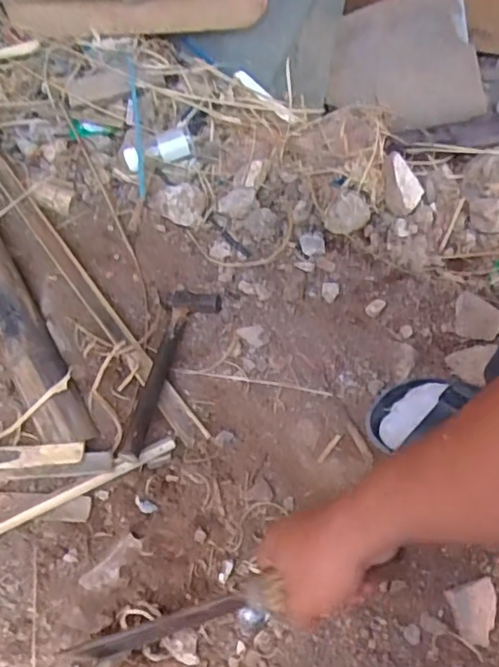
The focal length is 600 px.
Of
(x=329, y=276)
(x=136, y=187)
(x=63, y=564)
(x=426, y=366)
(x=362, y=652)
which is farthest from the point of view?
(x=136, y=187)

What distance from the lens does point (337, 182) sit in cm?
78.4

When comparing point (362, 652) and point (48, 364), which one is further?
point (48, 364)

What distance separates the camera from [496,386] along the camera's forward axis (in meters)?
0.33

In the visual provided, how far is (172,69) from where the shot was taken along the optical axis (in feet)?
2.92

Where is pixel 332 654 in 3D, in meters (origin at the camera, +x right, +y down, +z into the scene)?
(0.079, 0.307, 0.560)

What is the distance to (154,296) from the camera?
0.79 meters

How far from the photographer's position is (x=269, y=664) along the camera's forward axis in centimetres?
56.2

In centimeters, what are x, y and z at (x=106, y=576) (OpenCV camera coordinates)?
(-14.7, 25.0, 60.8)

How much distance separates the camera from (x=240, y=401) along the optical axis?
70.1 cm

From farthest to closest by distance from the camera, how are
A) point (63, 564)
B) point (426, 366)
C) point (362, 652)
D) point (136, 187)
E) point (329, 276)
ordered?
point (136, 187) → point (329, 276) → point (426, 366) → point (63, 564) → point (362, 652)

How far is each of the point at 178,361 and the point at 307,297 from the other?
18.3cm

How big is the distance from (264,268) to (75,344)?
0.853 feet

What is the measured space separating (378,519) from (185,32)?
2.522ft

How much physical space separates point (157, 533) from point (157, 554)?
0.02 metres

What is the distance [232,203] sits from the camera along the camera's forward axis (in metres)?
0.80

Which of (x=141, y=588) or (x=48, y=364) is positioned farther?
(x=48, y=364)

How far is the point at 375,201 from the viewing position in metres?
0.79

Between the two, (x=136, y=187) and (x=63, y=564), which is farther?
(x=136, y=187)

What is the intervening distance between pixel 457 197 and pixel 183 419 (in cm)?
45.6

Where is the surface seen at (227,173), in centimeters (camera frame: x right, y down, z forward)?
(-3.0, -22.0, 82.8)

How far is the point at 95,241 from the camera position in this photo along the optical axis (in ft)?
2.71

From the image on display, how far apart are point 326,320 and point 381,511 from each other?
15.75 inches
